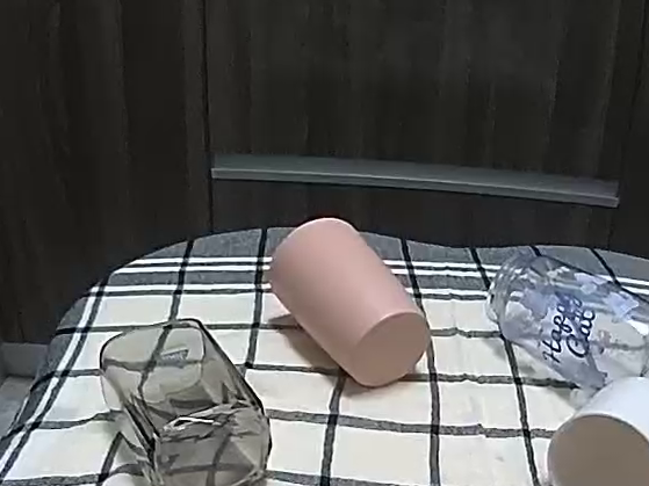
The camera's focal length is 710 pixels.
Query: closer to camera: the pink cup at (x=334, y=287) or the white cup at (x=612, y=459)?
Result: Between the pink cup at (x=334, y=287) and the white cup at (x=612, y=459), the lens is nearest to the white cup.
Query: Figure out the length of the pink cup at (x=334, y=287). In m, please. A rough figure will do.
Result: At its longest, the pink cup at (x=334, y=287) measures roughly 0.12 metres.
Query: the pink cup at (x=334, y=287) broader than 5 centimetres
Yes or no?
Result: Yes
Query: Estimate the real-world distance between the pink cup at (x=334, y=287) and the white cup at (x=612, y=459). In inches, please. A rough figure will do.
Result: In the real scene, the pink cup at (x=334, y=287) and the white cup at (x=612, y=459) are separated by 8 inches, point to point.
